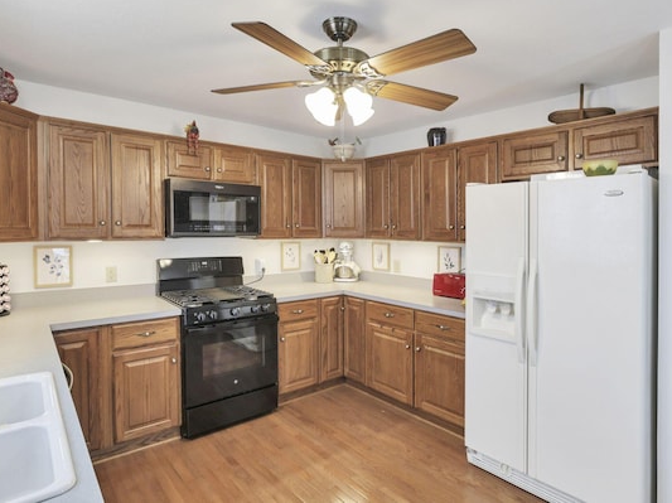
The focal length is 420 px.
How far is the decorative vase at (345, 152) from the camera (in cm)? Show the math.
Edge pixels: (331, 146), (356, 146)
True size ≈ 22.0 cm
Size in the image = 356 - 331 = 25 px
Depth = focal length * true size / size in the image = 420 * 22.0 / 25 = 369.6 cm
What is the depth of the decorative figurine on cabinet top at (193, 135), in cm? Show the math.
Edge pixels: (191, 121), (194, 155)
True size ≈ 25.1 cm
Size in the image = sqrt((194 - 191)^2 + (155 - 121)^2) = 34 px
Depth = focal length * true size / size in the image = 420 * 25.1 / 34 = 310.1 cm
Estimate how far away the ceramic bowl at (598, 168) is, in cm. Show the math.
Edge pixels: (582, 169), (618, 166)
True size ≈ 17.8 cm
Size in the image = sqrt((618 - 582)^2 + (169 - 166)^2) = 36 px
Depth = focal length * true size / size in the image = 420 * 17.8 / 36 = 207.7 cm
